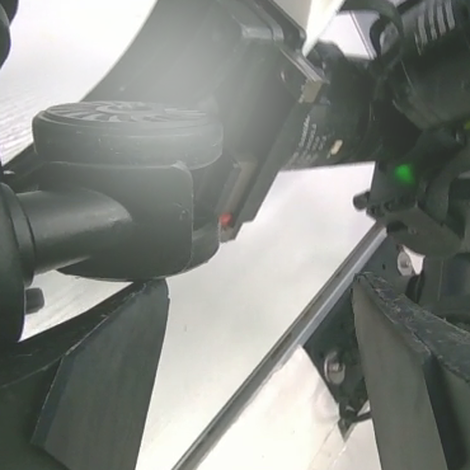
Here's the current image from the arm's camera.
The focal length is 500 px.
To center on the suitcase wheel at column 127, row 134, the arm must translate left.
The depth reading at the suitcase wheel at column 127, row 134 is 0.121 metres.
